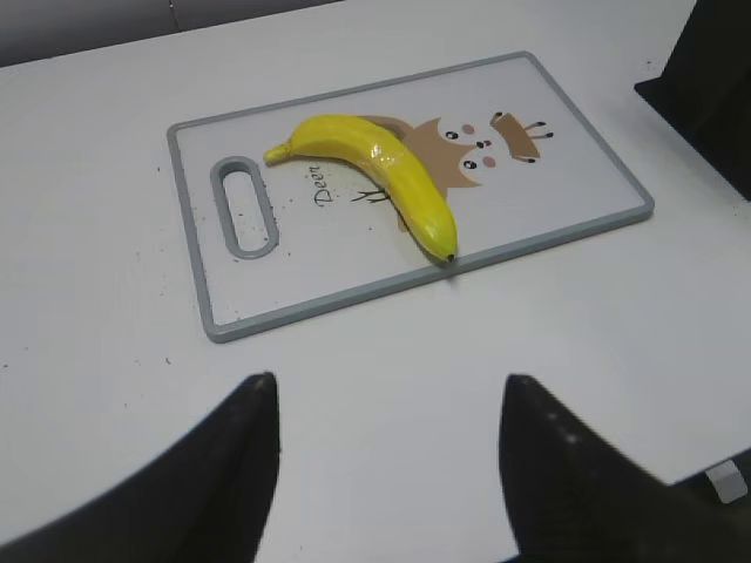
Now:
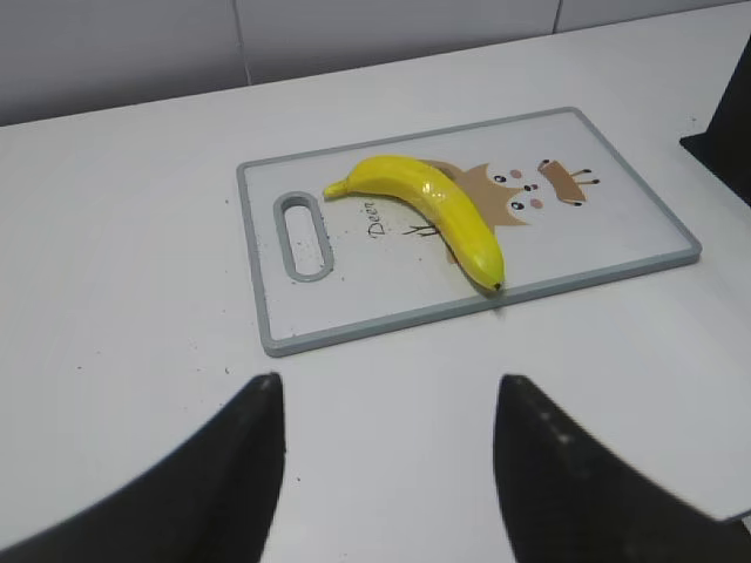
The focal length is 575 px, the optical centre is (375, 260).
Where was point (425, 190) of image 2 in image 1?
[373, 154]
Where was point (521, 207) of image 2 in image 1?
[474, 166]
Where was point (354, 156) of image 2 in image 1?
[296, 113]
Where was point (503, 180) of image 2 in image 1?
[455, 136]
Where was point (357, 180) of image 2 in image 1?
[300, 142]
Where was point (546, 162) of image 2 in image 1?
[499, 115]
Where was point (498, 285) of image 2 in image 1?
[451, 256]
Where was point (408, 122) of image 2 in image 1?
[353, 72]
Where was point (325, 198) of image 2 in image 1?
[267, 163]
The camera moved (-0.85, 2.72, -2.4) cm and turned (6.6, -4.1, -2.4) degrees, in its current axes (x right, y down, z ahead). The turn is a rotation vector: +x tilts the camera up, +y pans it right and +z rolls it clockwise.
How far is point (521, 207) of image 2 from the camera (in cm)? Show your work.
Match in image 1: (474, 166)
Lens distortion: small
Without the rotation = (474, 166) rotated by (-6.6, 4.1, 2.4) degrees = (518, 237)
Disparity in y = 237 - 207 = 30 px
Pixels from centre = 237 - 260 = -23 px
Depth = (focal length · move down - pixels from centre · move ahead) / disparity = (575 · 2.72 - (-23) · (-2.4)) / 30 = (1564 - 55.2) / 30 = 1508.8 / 30 = 50.3 cm
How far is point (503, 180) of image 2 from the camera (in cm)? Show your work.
Match in image 1: (455, 136)
Lens distortion: small
Without the rotation = (455, 136) rotated by (-6.6, 4.1, 2.4) degrees = (499, 207)
Disparity in y = 207 - 180 = 27 px
Pixels from centre = 207 - 260 = -53 px
Depth = (focal length · move down - pixels from centre · move ahead) / disparity = (575 · 2.72 - (-53) · (-2.4)) / 27 = (1564 - 127.2) / 27 = 1436.8 / 27 = 53.2 cm
